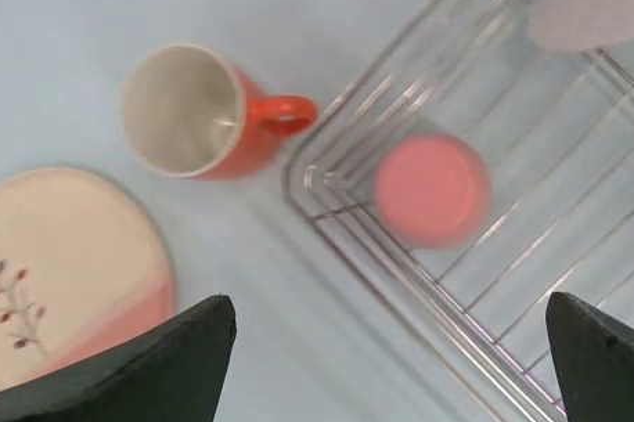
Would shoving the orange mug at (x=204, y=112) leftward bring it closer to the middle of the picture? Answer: no
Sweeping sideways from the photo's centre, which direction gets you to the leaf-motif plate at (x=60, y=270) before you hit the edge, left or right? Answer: left
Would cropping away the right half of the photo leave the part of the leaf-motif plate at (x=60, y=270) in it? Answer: yes
